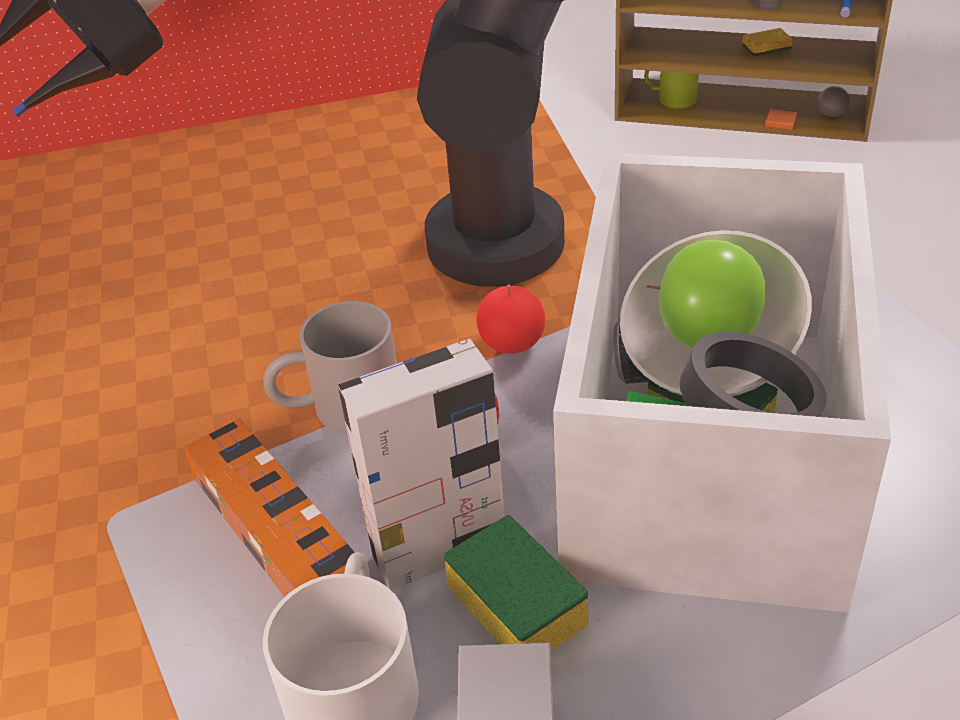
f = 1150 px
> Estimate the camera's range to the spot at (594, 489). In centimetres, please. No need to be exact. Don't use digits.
seventy-five centimetres
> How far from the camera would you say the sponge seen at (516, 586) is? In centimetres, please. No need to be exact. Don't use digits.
seventy-eight centimetres
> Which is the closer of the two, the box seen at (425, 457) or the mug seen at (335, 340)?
the box
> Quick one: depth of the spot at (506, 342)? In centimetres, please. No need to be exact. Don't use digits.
ninety-eight centimetres
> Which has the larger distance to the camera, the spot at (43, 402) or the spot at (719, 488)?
the spot at (43, 402)
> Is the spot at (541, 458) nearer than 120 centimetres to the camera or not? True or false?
true
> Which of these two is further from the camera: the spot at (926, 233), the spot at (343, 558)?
the spot at (926, 233)
